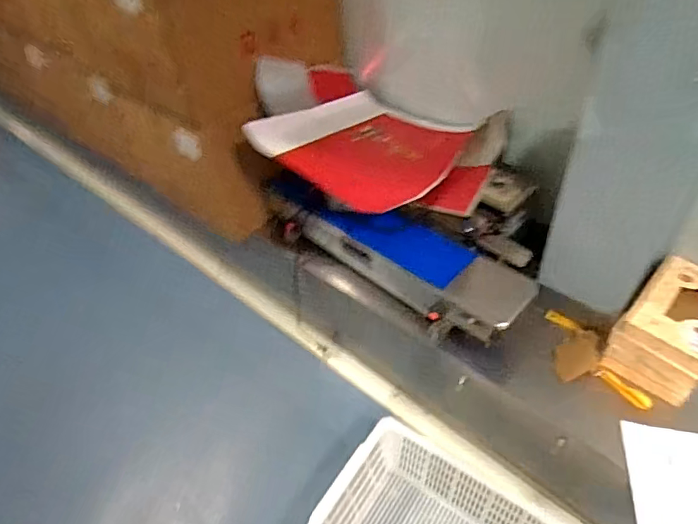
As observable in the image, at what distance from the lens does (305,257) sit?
1397 mm

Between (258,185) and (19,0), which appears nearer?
(258,185)

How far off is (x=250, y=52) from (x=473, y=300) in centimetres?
76.5

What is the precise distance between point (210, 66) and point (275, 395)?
86.2cm

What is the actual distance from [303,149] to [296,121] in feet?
0.21

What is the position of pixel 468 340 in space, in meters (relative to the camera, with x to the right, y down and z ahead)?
(0.292, 0.190, 1.208)

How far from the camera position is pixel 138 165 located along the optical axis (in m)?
1.69

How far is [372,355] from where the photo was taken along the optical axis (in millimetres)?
1457

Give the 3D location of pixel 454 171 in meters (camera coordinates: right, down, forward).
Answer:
(0.236, -0.203, 1.112)

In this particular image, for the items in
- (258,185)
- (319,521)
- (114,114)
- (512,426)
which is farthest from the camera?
(114,114)

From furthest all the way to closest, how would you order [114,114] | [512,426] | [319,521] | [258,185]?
1. [114,114]
2. [258,185]
3. [512,426]
4. [319,521]

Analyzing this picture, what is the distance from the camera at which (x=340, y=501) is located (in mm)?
1148

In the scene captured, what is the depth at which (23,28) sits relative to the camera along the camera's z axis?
63.31 inches

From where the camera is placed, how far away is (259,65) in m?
1.20

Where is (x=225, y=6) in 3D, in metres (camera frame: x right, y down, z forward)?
(-0.272, -0.564, 1.125)

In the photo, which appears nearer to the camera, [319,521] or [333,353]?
[319,521]

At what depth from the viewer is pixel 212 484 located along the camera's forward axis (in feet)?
4.30

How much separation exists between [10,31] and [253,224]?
3.268ft

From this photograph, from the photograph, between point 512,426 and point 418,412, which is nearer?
point 512,426

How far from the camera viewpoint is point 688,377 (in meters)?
0.95

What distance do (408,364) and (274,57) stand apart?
34.01 inches

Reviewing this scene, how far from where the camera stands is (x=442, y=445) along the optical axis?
1384 millimetres

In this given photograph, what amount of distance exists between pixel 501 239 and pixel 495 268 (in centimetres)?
7.3
